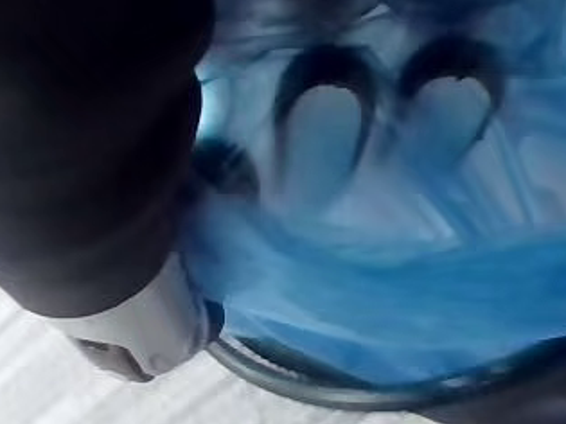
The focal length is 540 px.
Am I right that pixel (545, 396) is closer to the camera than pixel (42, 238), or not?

no

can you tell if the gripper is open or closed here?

No, can't tell from this view

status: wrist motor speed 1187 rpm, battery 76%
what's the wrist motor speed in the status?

1187 rpm

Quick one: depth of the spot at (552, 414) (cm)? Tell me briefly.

20 centimeters from the camera.

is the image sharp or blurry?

It's blurry, with soft, smeared detail across much of the frame.

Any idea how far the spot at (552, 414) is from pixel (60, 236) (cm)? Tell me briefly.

Best guess: 19 centimeters.

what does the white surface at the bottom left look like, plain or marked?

It has faint diagonal streaks across it.

